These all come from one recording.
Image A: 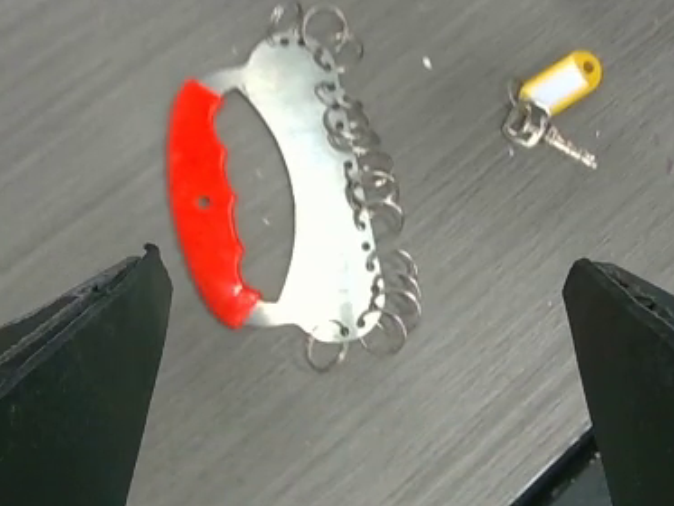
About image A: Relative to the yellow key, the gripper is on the left.
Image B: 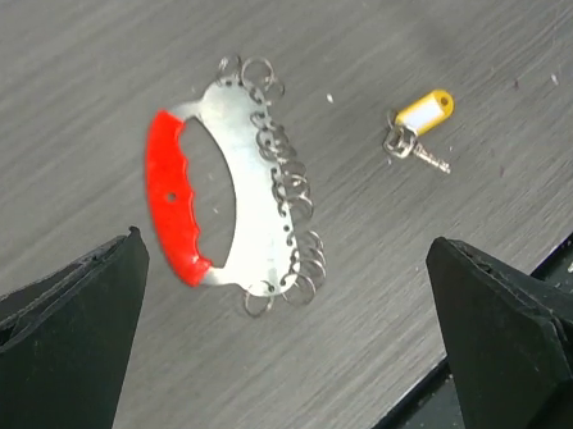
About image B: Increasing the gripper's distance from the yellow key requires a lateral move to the left.
